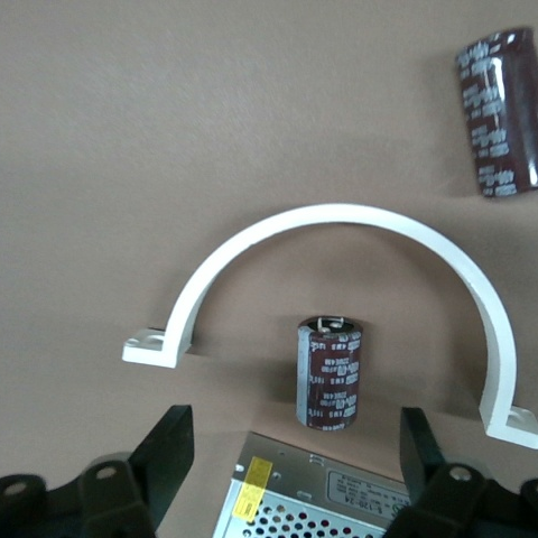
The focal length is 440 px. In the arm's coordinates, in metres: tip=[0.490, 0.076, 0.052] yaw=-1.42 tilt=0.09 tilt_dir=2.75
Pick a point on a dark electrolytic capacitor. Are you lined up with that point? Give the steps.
Dark electrolytic capacitor: pixel (331, 373)
Going straight down, the gripper lands at: (303, 398)
Error right in the picture: about 0.013 m
Error up in the picture: about 0.012 m
Picture right, in the arm's axes = (cos(yaw), sin(yaw)) = (cos(-1.42), sin(-1.42)) = (0.150, -0.989)
Picture up, in the arm's axes = (-sin(yaw), cos(yaw)) = (0.989, 0.150)
Move = error right * picture right + error up * picture up = 0.013 * (0.150, -0.989) + 0.012 * (0.989, 0.150) = (0.014, -0.011) m
Target = tip + move = (0.490, 0.076) + (0.014, -0.011) = (0.504, 0.065) m
Length of the move = sqrt(0.014^2 + (-0.011)^2) = 0.018 m
Lined up (within 0.02 m)? 0.018 < 0.02, so yes
